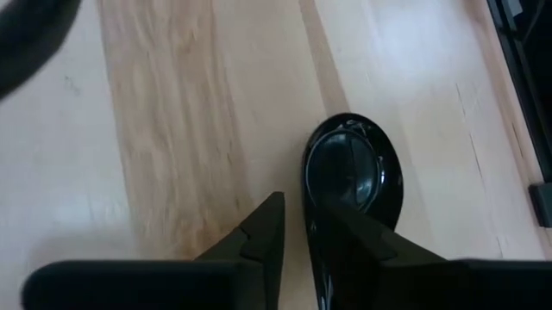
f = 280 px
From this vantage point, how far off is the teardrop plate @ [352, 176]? approx. 12.1 centimeters
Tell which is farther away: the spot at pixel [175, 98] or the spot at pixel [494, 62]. the spot at pixel [494, 62]
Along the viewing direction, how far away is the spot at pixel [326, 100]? approx. 13.6 centimeters
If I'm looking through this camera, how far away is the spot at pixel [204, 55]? approx. 12.1 centimeters
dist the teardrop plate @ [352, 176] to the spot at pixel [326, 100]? approx. 4.0 centimeters
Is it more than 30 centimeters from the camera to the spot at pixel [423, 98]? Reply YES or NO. NO
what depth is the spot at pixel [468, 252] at approx. 14.6 centimeters
